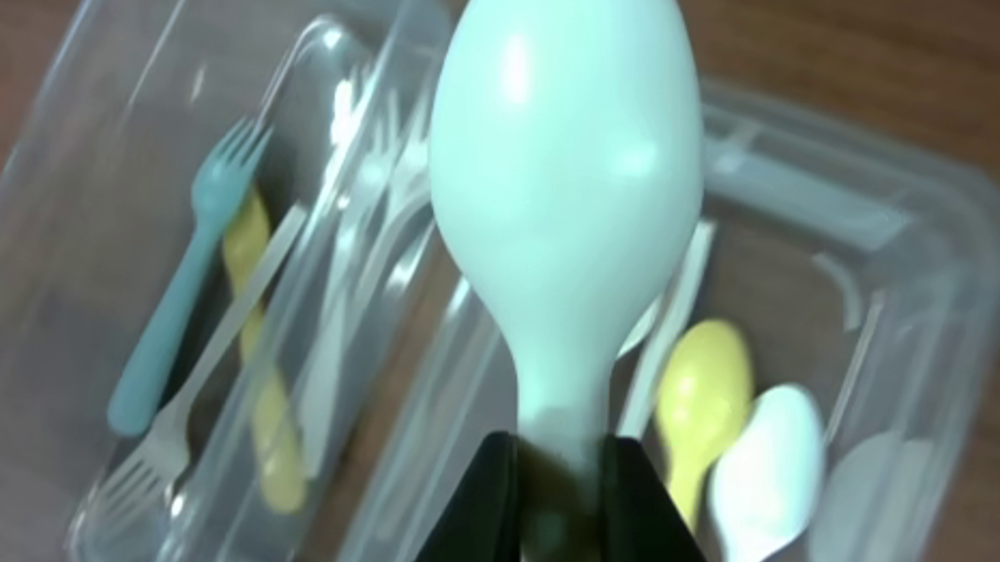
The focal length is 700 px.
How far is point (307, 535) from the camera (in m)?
0.296
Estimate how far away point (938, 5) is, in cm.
28.1
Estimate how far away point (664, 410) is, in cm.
26.4
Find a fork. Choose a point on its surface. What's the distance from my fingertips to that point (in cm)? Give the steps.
Where the fingertips would meet: at (560, 467), depth: about 9.5 cm
Fork: at (232, 159), depth: about 31.9 cm
Forward = object depth - fingertip depth = 31.9 - 9.5 = 22.4 cm
Right of the fingertips: about -15.1 cm
Down from the fingertips: about -5.9 cm
Total distance = sqrt(forward^2 + right^2 + down^2) = sqrt(22.4^2 + (-15.1)^2 + (-5.9)^2) = 27.7 cm
